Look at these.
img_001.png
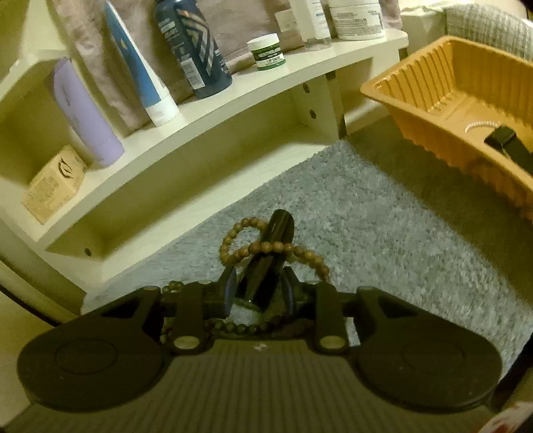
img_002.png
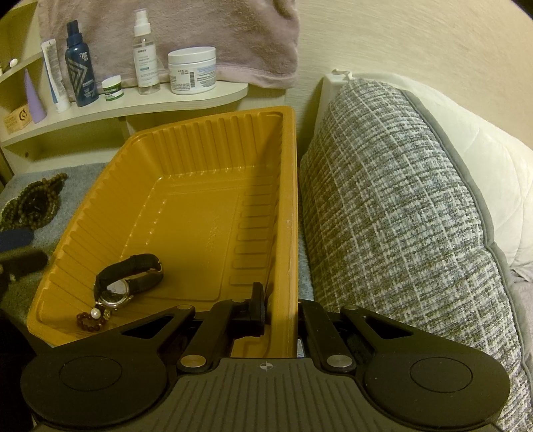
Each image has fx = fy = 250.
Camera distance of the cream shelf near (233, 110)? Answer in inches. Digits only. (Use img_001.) 7.2
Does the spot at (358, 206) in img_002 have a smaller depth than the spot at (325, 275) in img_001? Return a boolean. false
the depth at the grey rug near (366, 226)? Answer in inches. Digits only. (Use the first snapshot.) 6.7
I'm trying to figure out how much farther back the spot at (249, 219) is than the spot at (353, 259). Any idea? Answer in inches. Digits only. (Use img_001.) 2.1
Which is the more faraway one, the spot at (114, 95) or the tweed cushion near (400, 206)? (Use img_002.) spot at (114, 95)
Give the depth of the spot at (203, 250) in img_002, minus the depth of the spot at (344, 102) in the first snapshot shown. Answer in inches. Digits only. -3.0
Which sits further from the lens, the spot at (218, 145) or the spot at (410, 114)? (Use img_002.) spot at (218, 145)
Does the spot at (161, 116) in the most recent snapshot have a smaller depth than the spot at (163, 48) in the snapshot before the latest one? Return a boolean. false
